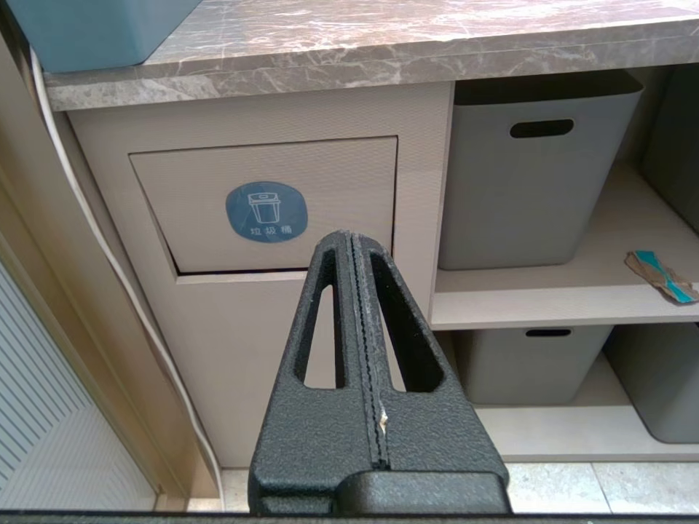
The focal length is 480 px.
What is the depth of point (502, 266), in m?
0.792
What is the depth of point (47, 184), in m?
0.500
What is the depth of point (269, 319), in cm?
71.0
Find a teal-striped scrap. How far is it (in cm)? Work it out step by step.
Position in the image: (669, 282)
Edges: (630, 251), (693, 303)
Size in the image = sqrt((693 - 630)**2 + (303 - 251)**2) = 82 px
Real size ~ 12.4 cm
Distance from the camera = focal length * real size / size in the image = 480 * 12.4 / 82 = 72.6 cm
